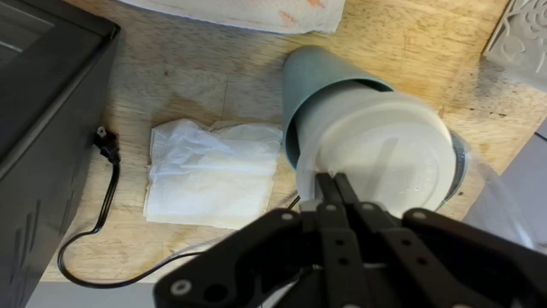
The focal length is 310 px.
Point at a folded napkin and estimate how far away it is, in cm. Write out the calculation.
Location: (209, 170)
Endpoints: (149, 167), (272, 179)
Size in pixels = sqrt((272 - 149)**2 + (179 - 167)**2) = 124 px
Physical size ~ 14.6 cm
Depth = focal length * physical size / size in pixels = 310 * 14.6 / 124 = 36.5 cm
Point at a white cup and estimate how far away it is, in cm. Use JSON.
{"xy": [384, 158], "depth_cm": 16.5}
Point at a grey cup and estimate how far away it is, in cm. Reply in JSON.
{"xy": [318, 70], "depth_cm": 21.9}
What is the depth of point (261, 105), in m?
0.337
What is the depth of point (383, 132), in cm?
15.7
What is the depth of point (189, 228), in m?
0.432
